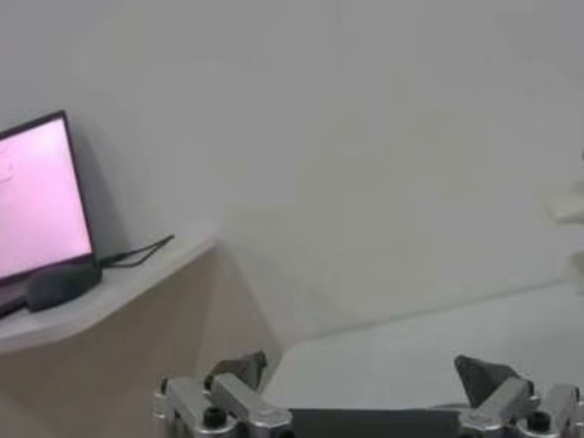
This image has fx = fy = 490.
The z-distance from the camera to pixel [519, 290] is 69 cm.
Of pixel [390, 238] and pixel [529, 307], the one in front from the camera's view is pixel [529, 307].
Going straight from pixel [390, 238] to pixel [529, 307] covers 22 cm.
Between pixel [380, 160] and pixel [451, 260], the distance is 18 cm.
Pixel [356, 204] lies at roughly 73 cm from the camera.
